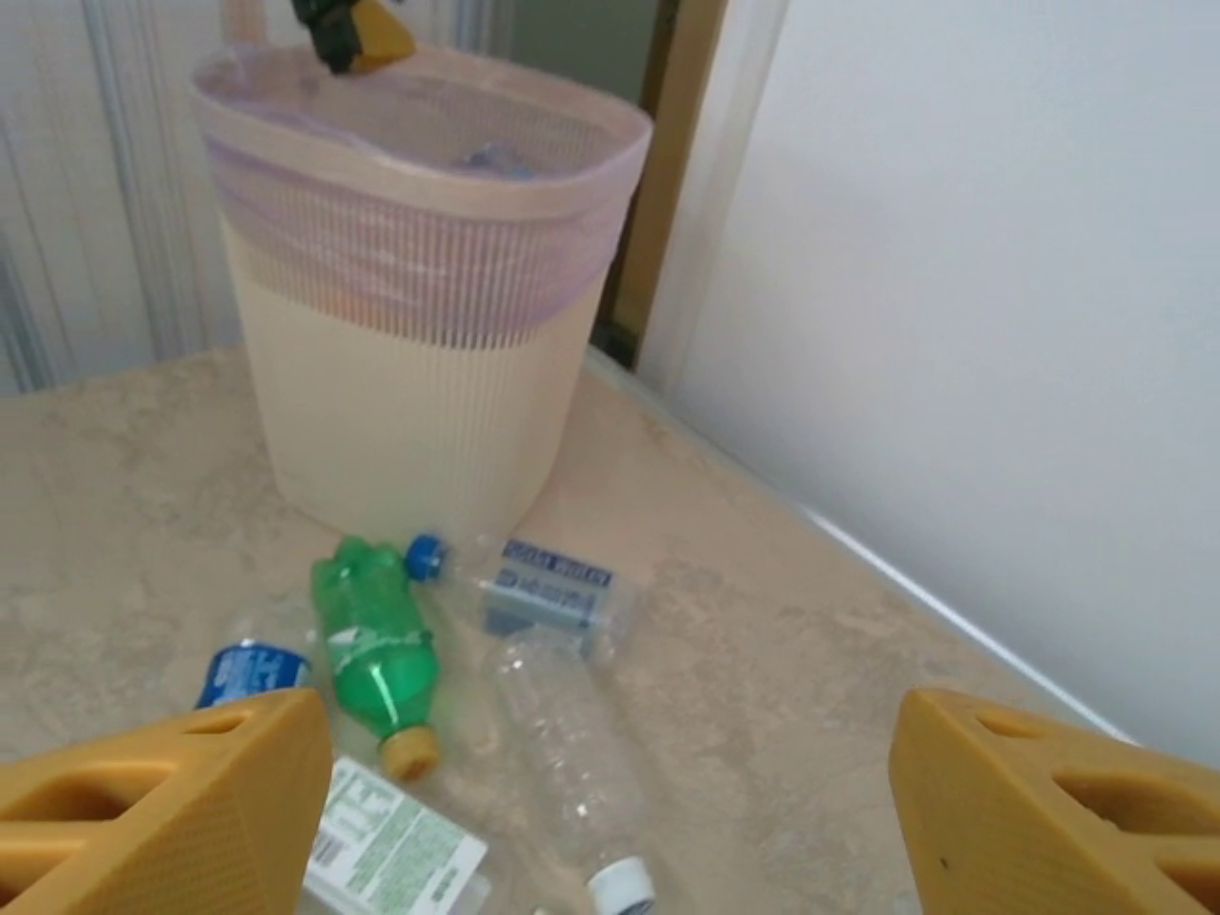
Please report the distance between the lens and the bin seen at column 426, row 208. Measure in mm. Number only.
381
open gripper how much for the green bottle seen at column 378, row 643 in mm? Number only.
58
Which is the far one, the blue cap seen at column 426, row 553 or the green bottle seen at column 378, row 643?
blue cap
